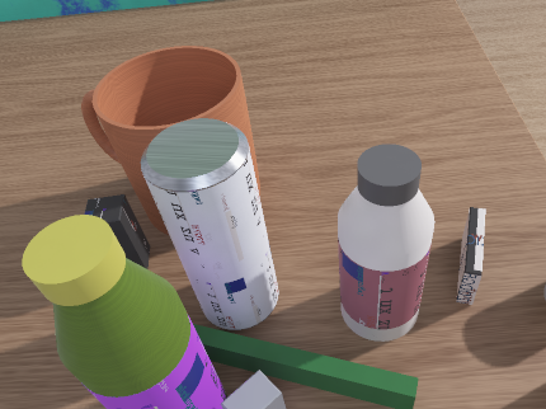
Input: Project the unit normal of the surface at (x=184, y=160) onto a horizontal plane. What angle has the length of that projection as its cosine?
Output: Roughly 90°
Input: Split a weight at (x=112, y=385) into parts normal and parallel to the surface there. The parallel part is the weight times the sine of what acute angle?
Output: Roughly 89°
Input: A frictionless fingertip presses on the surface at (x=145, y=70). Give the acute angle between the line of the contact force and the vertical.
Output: Roughly 90°
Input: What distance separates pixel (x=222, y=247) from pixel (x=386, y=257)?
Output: Roughly 8.4 cm
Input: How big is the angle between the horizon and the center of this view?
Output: Roughly 45°
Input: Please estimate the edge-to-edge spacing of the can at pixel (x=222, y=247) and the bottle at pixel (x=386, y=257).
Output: Roughly 4.2 cm
